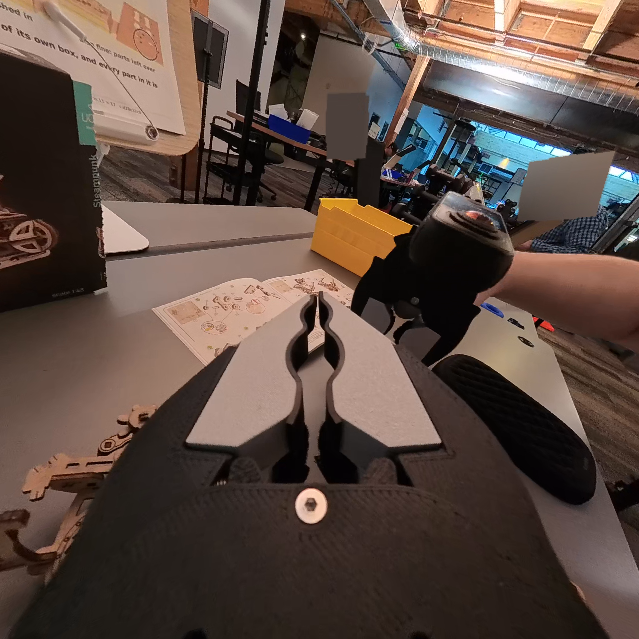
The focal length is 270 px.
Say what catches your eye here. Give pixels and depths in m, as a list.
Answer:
- partly built wooden model (69, 484): 0.124 m
- black kit box (45, 190): 0.191 m
- yellow bin (356, 238): 0.512 m
- instruction booklet (242, 311): 0.303 m

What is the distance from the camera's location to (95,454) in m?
0.161

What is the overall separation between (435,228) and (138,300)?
0.286 m

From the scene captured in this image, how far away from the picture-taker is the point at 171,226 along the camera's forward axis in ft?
1.429

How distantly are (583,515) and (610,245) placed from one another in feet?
5.544

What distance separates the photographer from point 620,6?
2.931m

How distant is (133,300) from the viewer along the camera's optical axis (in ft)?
0.897

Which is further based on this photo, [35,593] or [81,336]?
[81,336]

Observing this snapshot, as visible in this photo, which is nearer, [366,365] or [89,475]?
[366,365]

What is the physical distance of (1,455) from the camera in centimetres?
14.6

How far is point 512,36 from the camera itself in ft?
12.752

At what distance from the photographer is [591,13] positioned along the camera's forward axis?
3484 mm

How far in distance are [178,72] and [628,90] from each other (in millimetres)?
6217

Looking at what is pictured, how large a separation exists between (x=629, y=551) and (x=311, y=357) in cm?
33.3

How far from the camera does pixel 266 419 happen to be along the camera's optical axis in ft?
0.232

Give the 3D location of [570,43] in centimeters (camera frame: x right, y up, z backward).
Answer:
(356.0, 390.9, -380.1)

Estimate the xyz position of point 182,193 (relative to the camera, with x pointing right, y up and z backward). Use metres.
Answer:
(-1.192, 1.096, -2.327)

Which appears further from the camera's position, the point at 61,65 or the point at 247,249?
the point at 247,249
